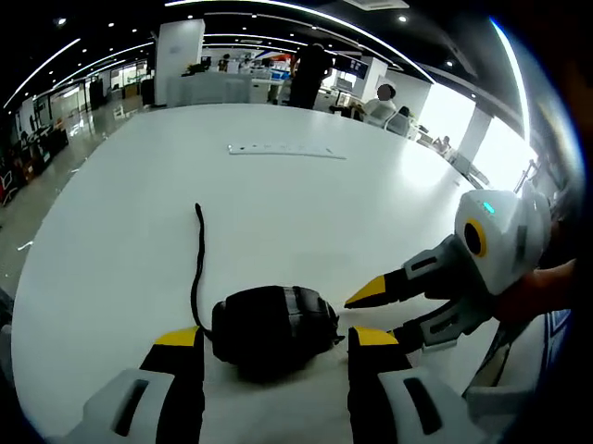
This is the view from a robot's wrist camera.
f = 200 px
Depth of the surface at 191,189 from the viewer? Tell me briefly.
From the viewpoint of this photo, the surface at 191,189 is 294 mm away.

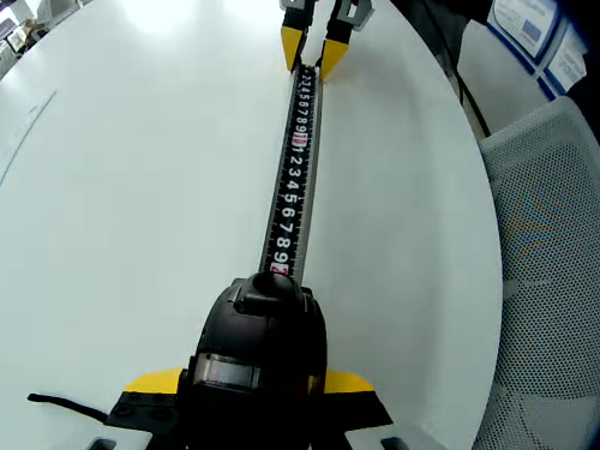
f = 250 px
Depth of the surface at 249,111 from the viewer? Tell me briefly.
From the viewpoint of this photo, the surface at 249,111 is 207 mm away.

